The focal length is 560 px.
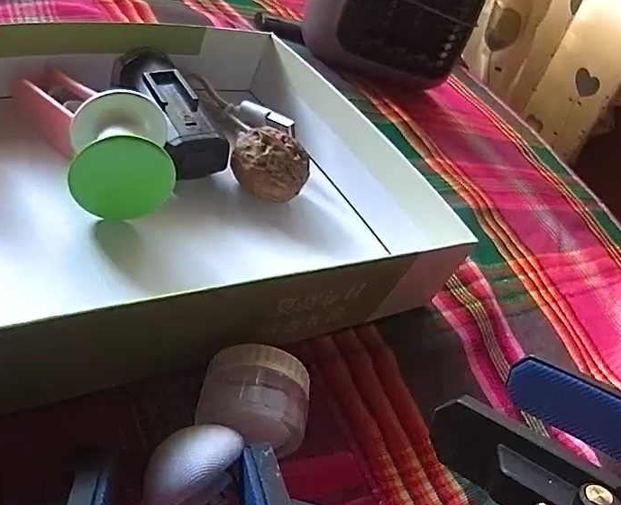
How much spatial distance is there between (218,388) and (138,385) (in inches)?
0.99

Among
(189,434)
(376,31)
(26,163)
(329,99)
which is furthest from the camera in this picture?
(376,31)

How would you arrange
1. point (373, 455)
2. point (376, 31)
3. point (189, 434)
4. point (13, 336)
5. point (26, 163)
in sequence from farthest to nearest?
point (376, 31)
point (26, 163)
point (373, 455)
point (189, 434)
point (13, 336)

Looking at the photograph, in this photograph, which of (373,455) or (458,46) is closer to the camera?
(373,455)

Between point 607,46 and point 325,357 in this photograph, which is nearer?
point 325,357

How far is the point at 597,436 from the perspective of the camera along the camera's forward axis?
148mm

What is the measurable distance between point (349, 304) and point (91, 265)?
79mm

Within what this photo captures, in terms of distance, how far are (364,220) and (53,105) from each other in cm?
13.1

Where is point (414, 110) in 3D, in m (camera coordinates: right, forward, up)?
(0.072, 0.362, 0.095)

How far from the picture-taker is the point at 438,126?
0.362 meters

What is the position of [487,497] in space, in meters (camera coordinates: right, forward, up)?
(0.061, 0.163, -0.076)

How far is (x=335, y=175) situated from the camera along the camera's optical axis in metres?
0.242

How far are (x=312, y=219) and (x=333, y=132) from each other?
0.046 metres

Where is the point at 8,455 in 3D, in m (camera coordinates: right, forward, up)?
(-0.069, 0.108, -0.047)

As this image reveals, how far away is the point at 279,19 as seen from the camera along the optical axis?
1.222 ft

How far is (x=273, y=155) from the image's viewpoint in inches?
7.98

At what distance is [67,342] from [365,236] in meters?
0.143

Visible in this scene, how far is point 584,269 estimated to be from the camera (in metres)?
0.317

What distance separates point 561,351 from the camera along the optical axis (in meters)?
0.241

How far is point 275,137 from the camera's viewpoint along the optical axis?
20.6 centimetres

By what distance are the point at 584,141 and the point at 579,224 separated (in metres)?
0.698

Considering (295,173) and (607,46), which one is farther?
(607,46)

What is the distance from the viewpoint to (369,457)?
0.154 metres
